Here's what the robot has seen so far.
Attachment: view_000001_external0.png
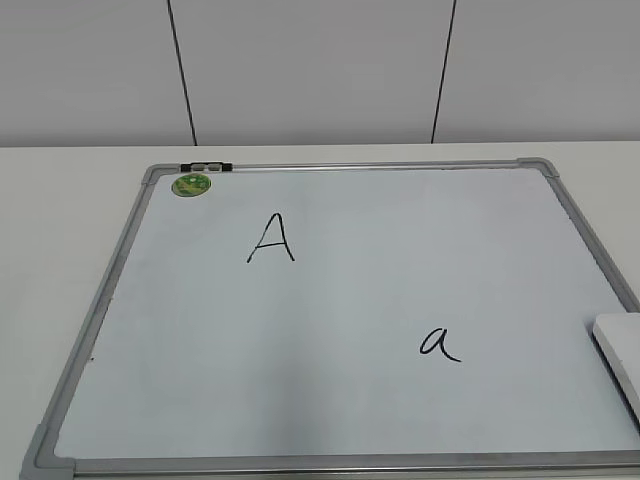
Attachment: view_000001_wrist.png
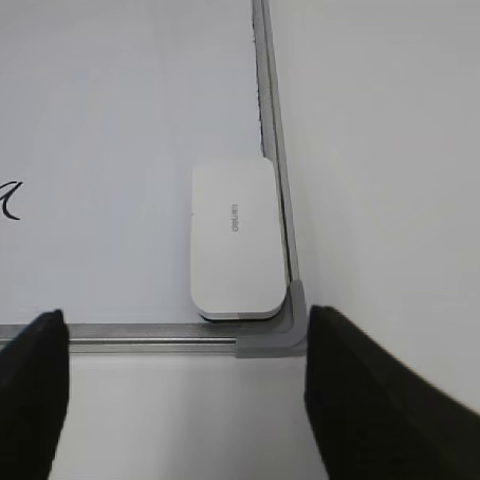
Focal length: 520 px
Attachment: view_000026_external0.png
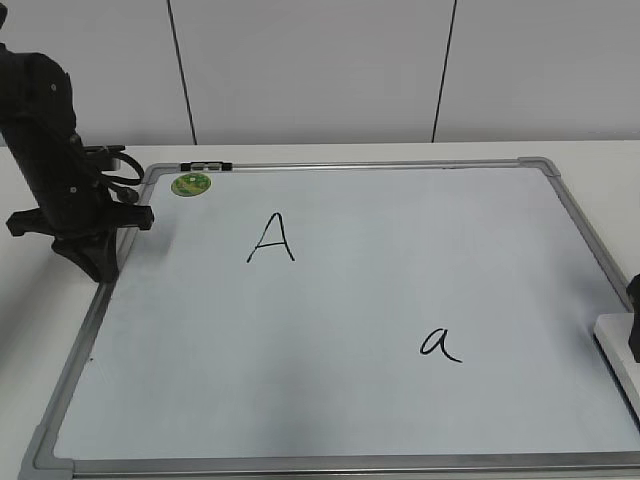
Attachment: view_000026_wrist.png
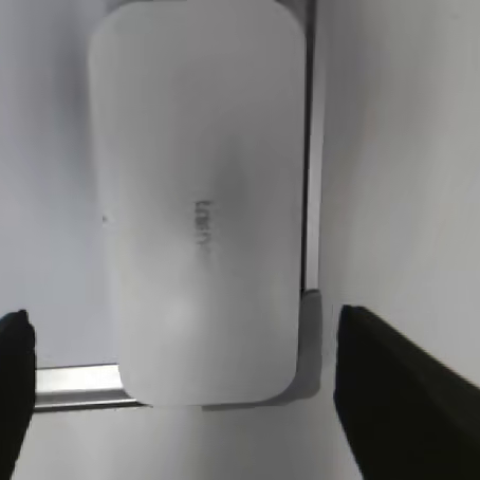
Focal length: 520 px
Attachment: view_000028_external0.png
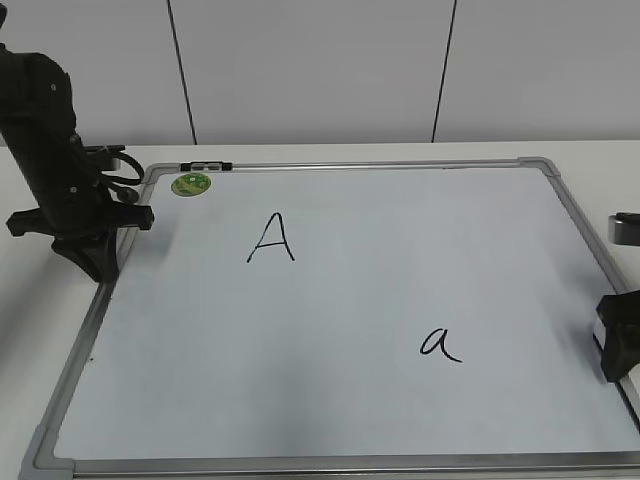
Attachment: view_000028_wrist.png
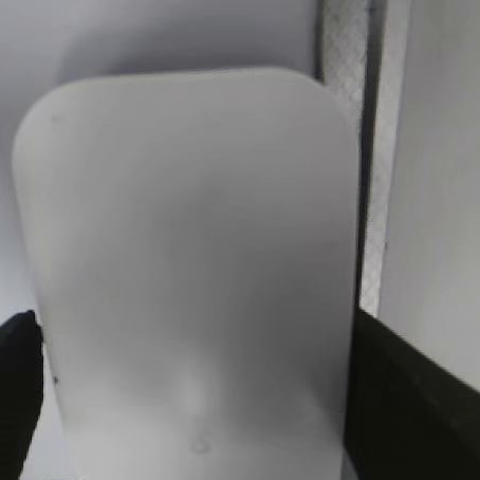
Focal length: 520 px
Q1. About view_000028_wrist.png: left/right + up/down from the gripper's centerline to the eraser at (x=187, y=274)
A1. right by 0 centimeters, then up by 3 centimeters

